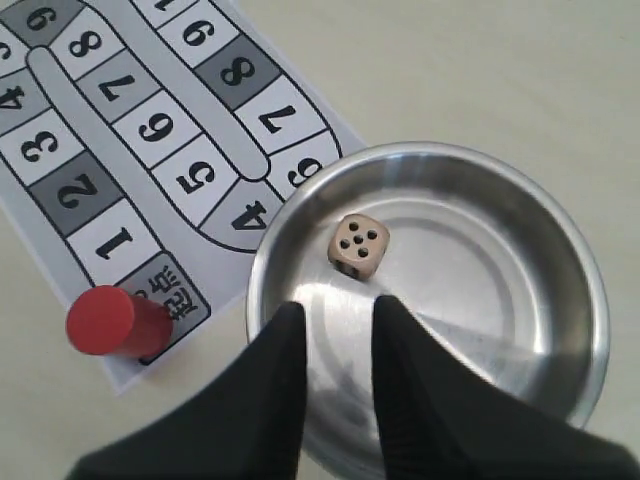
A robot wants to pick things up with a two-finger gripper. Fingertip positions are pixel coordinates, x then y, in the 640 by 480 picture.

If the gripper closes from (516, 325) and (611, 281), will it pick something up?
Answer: No

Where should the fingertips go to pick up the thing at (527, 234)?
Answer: [[451, 231], [469, 138]]

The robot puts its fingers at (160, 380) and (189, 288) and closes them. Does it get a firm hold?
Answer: No

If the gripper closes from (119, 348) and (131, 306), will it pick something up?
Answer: No

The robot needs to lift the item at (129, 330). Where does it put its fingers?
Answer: [[104, 379], [146, 278]]

